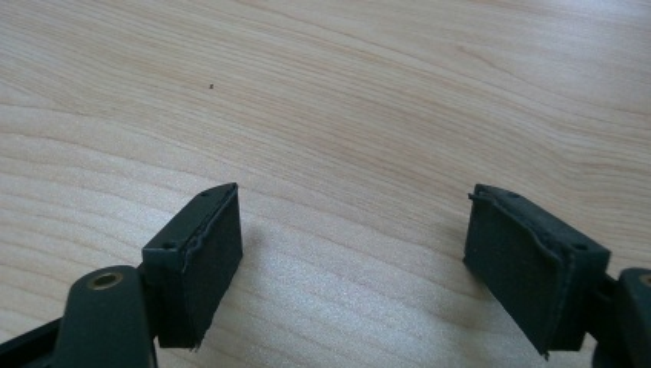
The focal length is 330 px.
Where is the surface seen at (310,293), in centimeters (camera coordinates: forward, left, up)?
(10.0, 0.4, -3.3)

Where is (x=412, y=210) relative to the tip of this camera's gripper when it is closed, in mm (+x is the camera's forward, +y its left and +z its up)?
(1, -21, -1)

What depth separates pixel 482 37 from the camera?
0.15 metres

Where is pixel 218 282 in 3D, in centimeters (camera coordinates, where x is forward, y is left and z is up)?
(7.3, 2.3, -2.1)

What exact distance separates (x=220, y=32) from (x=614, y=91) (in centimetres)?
17.5

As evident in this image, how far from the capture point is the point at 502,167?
121 mm

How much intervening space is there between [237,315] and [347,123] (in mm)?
79

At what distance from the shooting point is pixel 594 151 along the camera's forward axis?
0.410 ft

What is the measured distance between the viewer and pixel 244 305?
0.10 meters

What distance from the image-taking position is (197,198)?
0.08 metres

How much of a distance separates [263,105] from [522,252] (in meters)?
0.10

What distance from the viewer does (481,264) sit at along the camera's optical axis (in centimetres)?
9.4

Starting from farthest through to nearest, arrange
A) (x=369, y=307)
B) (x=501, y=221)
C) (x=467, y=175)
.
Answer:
(x=467, y=175), (x=369, y=307), (x=501, y=221)

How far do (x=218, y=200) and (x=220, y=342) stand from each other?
1.77 inches

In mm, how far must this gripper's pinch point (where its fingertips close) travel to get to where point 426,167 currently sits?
33

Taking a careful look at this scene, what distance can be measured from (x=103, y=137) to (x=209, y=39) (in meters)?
0.07

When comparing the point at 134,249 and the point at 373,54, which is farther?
the point at 373,54

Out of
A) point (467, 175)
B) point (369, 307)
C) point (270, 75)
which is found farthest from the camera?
point (270, 75)

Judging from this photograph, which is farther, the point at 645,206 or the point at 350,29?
the point at 350,29

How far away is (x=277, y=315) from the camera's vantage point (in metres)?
0.10

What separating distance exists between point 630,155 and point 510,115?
44 mm

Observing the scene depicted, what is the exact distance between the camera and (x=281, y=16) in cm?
16.2

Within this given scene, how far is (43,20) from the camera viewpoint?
16.1 centimetres

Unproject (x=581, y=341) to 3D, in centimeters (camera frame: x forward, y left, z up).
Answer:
(6.4, -4.9, -3.0)

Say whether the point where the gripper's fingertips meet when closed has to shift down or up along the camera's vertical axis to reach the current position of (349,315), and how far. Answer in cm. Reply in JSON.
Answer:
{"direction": "down", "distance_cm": 3.0}

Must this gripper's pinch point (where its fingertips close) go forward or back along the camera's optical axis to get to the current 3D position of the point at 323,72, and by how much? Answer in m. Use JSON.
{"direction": "forward", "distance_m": 0.031}

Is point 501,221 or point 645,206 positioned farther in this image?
point 645,206
